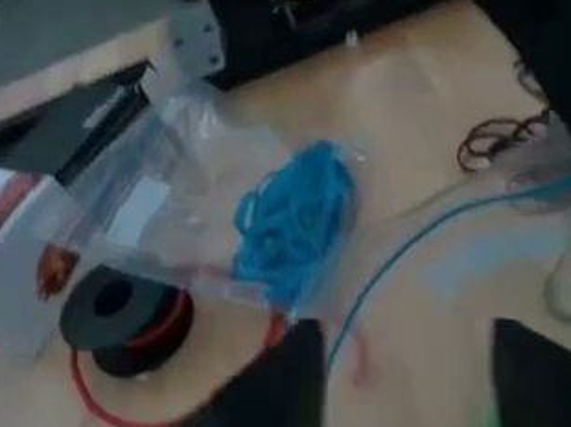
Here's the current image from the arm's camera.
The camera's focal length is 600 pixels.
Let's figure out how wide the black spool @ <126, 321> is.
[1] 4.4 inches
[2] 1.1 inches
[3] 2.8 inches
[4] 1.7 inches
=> 3
